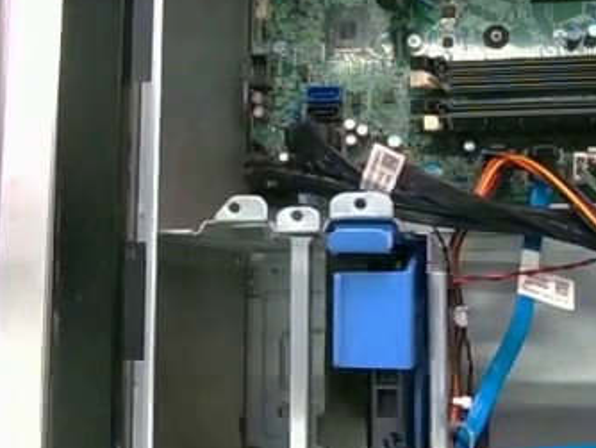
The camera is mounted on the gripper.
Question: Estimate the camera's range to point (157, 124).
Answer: Looks like 8 in.

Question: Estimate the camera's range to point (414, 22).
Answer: Looks like 13 in.

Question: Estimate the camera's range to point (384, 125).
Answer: Looks like 13 in.

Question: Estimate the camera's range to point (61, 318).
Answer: Looks like 8 in.

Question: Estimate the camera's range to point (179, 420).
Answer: Looks like 10 in.

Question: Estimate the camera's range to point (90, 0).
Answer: Looks like 8 in.

